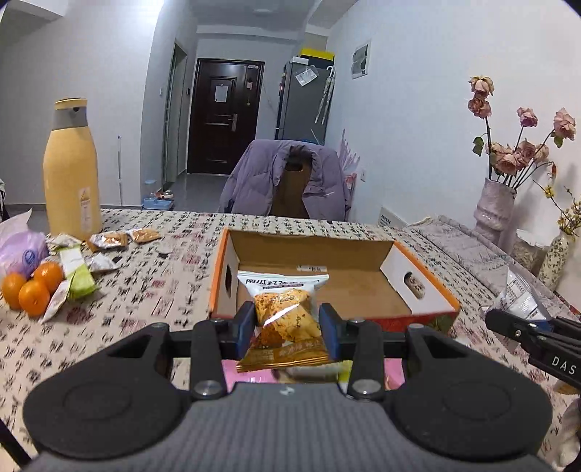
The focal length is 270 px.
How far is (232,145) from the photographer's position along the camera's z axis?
4482 mm

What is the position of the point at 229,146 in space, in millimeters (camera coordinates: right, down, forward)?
(-1028, -1676, 4478)

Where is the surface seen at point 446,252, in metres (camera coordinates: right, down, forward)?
(0.447, 0.030, 0.674)

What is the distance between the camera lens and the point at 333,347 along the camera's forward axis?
0.098 m

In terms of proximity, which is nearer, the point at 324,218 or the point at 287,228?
the point at 287,228

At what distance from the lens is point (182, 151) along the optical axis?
410.0 centimetres

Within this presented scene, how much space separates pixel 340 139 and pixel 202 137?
111.42 inches

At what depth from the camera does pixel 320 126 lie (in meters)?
2.937

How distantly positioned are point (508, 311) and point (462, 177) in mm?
1072

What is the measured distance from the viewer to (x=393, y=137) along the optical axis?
1.563m

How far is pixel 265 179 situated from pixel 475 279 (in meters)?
0.952

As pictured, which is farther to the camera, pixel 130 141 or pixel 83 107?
pixel 130 141

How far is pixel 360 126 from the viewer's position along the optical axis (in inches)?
80.76

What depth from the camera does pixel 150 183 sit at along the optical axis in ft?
8.898

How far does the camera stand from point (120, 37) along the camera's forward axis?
171.3cm

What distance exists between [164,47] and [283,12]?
1.727 m

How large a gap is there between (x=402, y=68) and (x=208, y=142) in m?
3.725

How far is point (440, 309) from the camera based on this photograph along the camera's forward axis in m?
0.348

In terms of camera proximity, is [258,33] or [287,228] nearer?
[287,228]

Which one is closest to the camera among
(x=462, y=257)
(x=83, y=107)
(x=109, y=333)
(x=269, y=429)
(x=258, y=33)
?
(x=269, y=429)

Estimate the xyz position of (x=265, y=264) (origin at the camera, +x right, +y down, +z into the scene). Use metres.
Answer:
(-0.042, 0.041, 0.491)

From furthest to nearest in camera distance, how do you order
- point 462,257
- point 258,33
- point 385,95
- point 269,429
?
point 258,33 > point 385,95 > point 462,257 > point 269,429

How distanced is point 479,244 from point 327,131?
101.40 inches
